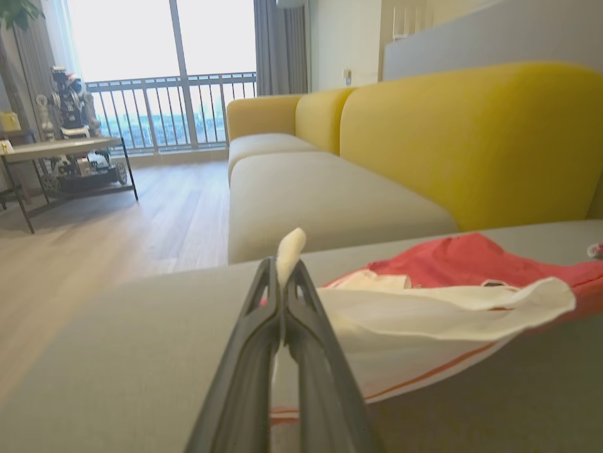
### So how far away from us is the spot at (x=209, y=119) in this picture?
335.1 centimetres.

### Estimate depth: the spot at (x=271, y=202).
85.4 centimetres.

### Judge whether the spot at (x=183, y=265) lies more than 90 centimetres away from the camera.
Yes.

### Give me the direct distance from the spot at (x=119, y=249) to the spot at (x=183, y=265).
40.3 centimetres.

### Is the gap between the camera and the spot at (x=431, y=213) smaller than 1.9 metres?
Yes.

